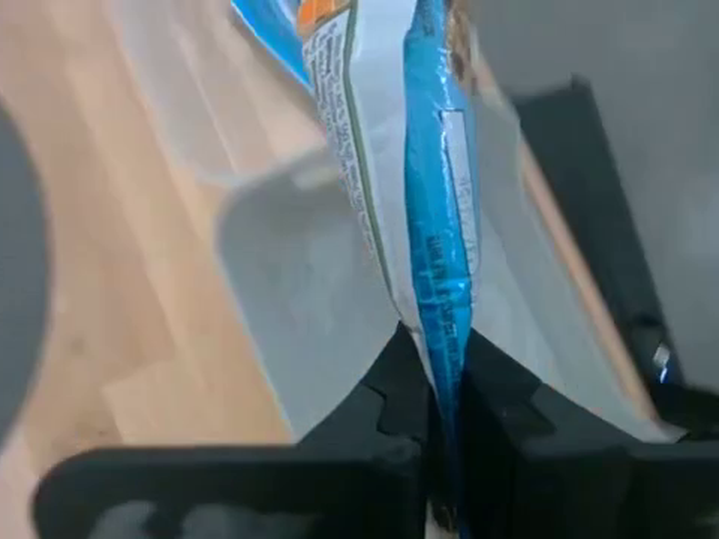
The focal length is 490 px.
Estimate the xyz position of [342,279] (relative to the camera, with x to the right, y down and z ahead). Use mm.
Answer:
(-9, 5, 276)

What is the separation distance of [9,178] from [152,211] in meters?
0.086

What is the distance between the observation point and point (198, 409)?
0.909ft

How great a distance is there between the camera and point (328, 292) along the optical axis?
276mm

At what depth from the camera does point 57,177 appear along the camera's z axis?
290mm

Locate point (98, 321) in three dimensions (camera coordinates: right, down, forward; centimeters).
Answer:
(-14.9, 2.9, 28.3)

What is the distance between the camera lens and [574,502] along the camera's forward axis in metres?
0.043

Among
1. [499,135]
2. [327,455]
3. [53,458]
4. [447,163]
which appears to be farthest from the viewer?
[53,458]

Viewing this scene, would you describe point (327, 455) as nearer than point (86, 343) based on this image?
Yes

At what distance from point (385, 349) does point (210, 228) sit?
0.724ft

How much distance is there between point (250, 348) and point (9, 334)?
13.7cm

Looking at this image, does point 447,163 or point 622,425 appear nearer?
point 447,163

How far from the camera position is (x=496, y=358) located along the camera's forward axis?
82mm

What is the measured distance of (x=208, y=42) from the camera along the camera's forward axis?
0.293 metres

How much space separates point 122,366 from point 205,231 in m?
0.090

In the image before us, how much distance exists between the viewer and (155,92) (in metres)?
0.293

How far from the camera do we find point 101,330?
283mm

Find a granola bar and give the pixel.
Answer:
(409, 166)
